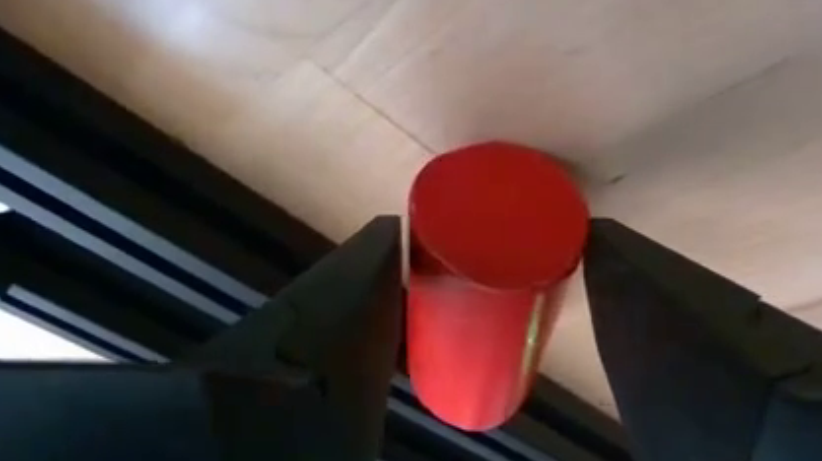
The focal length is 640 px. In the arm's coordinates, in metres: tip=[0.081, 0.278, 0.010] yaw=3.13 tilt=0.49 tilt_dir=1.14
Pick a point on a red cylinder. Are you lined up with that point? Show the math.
Red cylinder: pixel (499, 211)
Where the gripper would land: (474, 248)
Error right in the image ≈ 0.003 m
Error up in the image ≈ 0.010 m
Image right, in the arm's axes = (cos(yaw), sin(yaw)) = (cos(3.13), sin(3.13)) = (-1.000, 0.012)
Image up, in the arm's axes = (-sin(yaw), cos(yaw)) = (-0.012, -1.000)
Move = error right * image right + error up * image up = 0.003 * (-1.000, 0.012) + 0.010 * (-0.012, -1.000) = (-0.003, -0.010) m
Target = tip + move = (0.081, 0.278) + (-0.003, -0.010) = (0.078, 0.268) m
Distance to move = sqrt((-0.003)^2 + (-0.010)^2) = 0.010 m
Lined up (within 0.02 m)? 0.010 < 0.02, so yes
